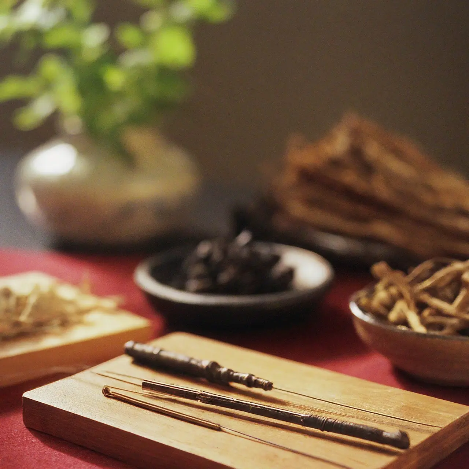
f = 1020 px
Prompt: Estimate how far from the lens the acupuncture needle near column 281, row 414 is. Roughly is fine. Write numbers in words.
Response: Forty centimetres.

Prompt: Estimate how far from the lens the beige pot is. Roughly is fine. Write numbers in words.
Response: Sixty-eight centimetres.

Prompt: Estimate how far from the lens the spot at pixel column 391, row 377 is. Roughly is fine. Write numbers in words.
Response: Forty-eight centimetres.

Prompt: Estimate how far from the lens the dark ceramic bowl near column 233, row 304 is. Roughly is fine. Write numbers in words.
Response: Fifty-one centimetres.

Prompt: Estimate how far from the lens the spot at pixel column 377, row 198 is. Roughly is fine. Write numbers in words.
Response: Sixty-six centimetres.

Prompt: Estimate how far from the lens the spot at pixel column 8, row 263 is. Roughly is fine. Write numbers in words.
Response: Sixty-eight centimetres.

